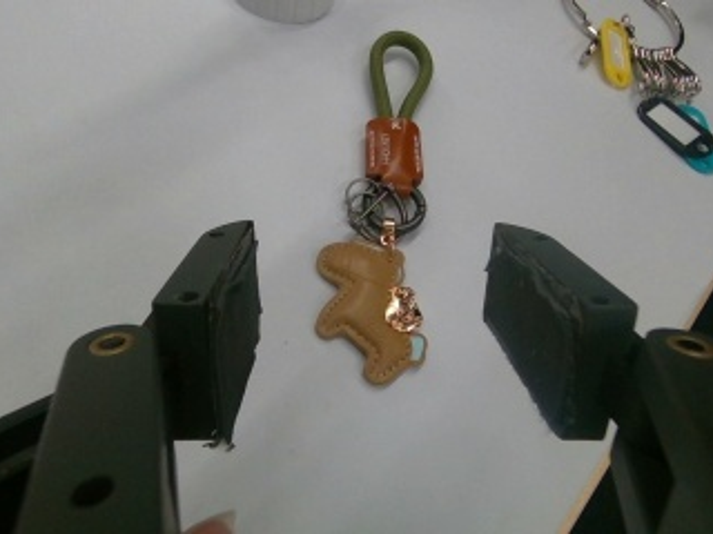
In the depth comparison of point [555, 441] and point [315, 127], the closer one is point [555, 441].
From where the picture was taken, the leather dog charm @ [368, 308] is about 0.18 m away.
The z-distance from the camera to point [308, 25] is 0.26 m.
